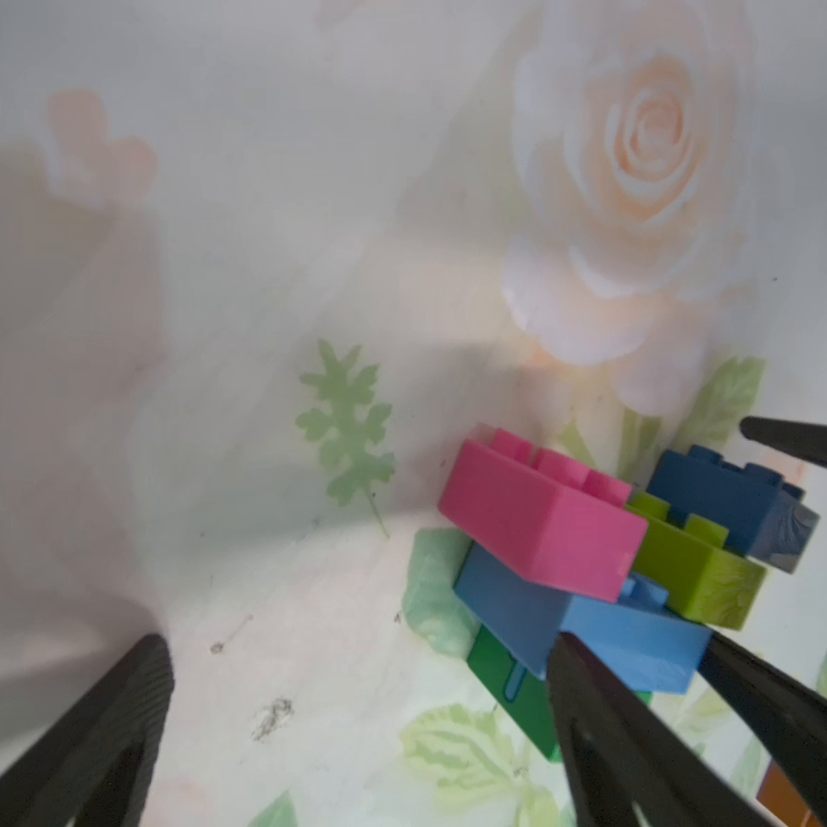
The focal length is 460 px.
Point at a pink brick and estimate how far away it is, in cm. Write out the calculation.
Position in the image: (544, 515)
Opposite edges: (518, 574), (567, 458)
Size in the image = √((567 − 518)² + (574 − 458)²) = 126 px
True size ≈ 2.7 cm
Distance from the camera = focal length × true size ÷ size in the image = 460 × 2.7 ÷ 126 = 9.9 cm
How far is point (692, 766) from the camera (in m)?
0.065
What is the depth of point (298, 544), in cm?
10.6
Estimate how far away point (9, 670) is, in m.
0.087
